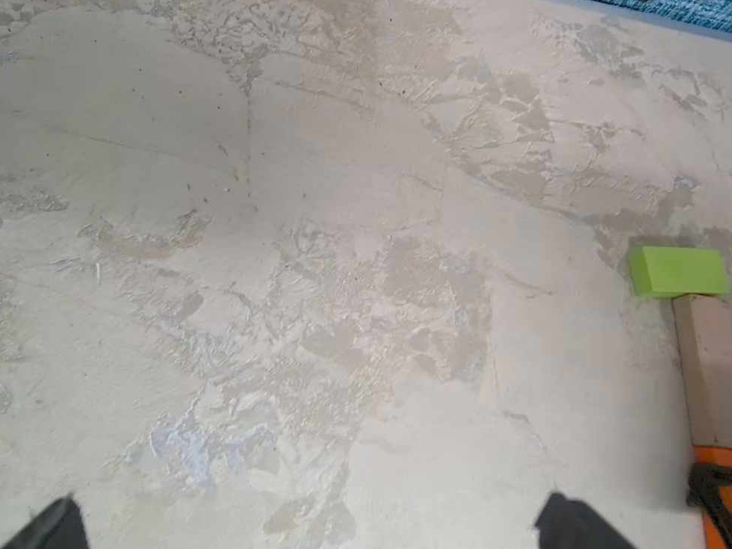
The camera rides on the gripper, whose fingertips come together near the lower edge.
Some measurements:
<question>gap between jaw tips and the tan block near column 724, row 426?</question>
<answer>Approx. 32.7cm.</answer>
<question>How long is a straight line from the fingertips to the lime-green block near column 669, row 270?</question>
<answer>Approx. 32.9cm.</answer>
